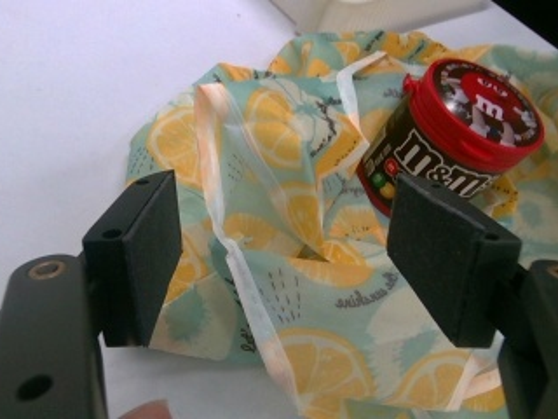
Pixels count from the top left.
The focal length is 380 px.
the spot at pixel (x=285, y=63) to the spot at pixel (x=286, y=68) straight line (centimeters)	0.5
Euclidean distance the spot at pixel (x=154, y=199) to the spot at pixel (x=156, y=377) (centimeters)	9.3
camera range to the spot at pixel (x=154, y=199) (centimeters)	8.7
